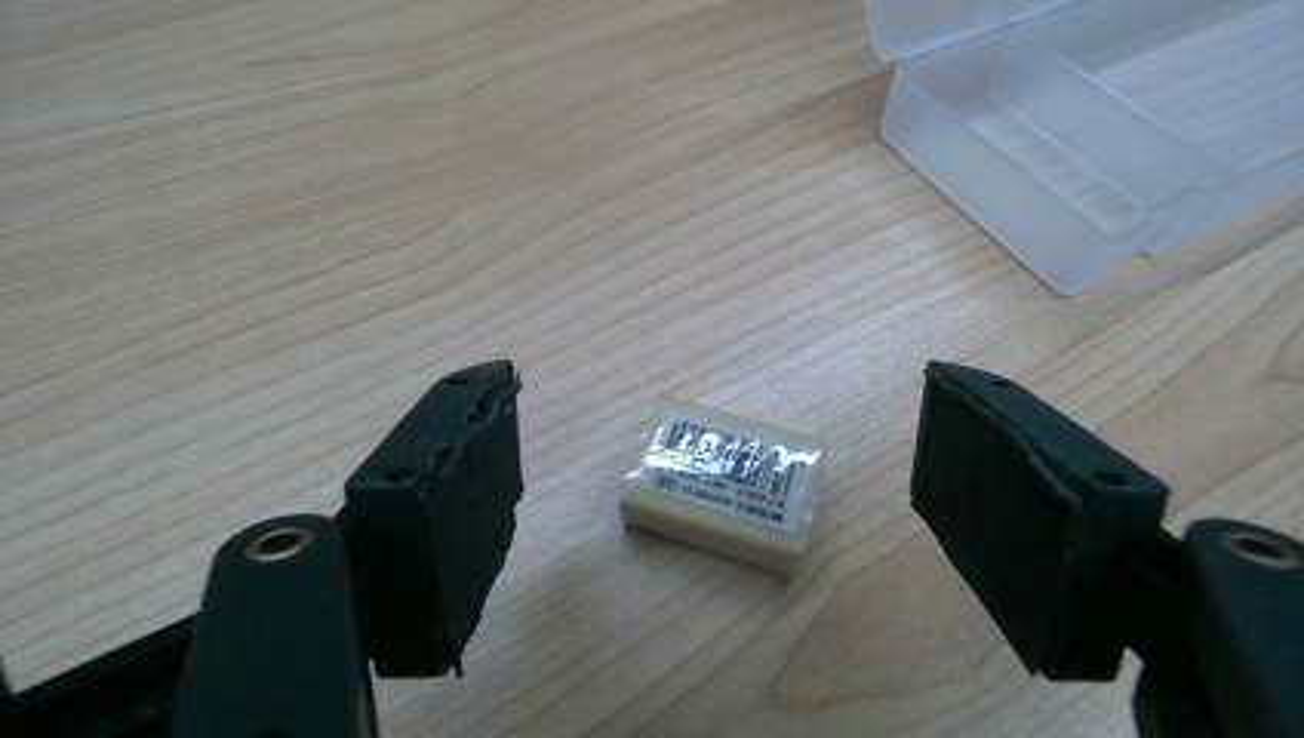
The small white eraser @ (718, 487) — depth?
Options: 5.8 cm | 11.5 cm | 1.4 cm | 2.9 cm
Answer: 11.5 cm
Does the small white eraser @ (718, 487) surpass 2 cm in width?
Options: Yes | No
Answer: Yes
